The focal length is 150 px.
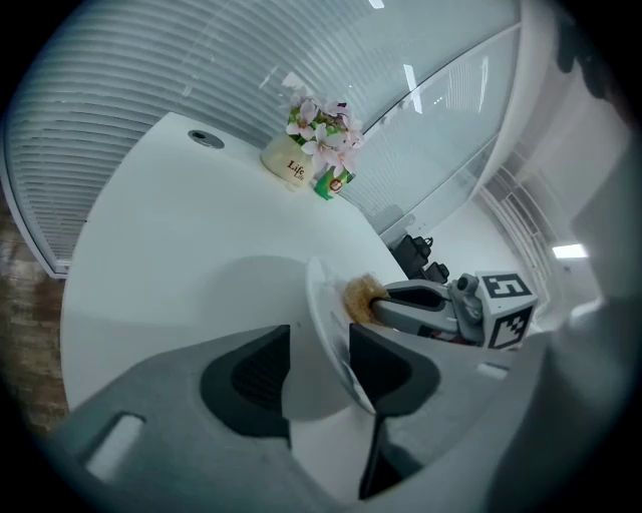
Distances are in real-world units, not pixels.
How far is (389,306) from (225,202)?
218mm

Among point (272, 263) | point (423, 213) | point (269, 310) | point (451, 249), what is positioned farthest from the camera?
point (451, 249)

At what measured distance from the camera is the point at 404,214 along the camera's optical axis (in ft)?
4.254

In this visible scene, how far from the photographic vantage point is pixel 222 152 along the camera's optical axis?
19.6 centimetres

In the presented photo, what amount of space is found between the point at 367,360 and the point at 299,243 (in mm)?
155

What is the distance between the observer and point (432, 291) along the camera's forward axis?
0.171m

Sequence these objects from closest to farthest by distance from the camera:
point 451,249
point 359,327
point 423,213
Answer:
point 359,327, point 423,213, point 451,249

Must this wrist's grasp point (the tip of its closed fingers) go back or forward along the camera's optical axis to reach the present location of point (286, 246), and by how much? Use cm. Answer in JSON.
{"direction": "forward", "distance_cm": 6.6}

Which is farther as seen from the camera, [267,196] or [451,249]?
[451,249]

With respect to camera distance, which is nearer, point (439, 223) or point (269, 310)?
point (269, 310)

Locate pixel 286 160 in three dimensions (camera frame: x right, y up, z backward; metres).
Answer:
(-0.066, 0.184, -0.268)

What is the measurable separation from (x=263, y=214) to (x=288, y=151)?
16.7cm

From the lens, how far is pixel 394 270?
523mm

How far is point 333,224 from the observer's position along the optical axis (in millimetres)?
336

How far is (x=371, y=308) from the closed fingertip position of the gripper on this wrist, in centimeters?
8.9

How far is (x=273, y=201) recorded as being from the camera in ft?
0.711

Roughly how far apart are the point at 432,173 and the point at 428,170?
0.101m

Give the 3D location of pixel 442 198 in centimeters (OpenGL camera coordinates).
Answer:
(143.2, 64.1, -142.3)

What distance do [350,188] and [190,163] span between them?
2.175 feet

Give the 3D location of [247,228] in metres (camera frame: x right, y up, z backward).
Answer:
(-0.075, 0.026, -0.147)

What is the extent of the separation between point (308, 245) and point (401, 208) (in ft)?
4.049

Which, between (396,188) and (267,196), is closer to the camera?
(267,196)

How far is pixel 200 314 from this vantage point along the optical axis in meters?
0.075

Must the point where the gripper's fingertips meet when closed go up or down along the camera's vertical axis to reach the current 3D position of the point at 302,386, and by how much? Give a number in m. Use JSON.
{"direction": "down", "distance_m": 0.041}

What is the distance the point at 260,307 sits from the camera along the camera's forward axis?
0.108m

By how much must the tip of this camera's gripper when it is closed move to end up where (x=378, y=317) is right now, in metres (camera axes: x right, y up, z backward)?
(0.064, -0.025, -0.061)

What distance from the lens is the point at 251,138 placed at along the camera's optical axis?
334mm
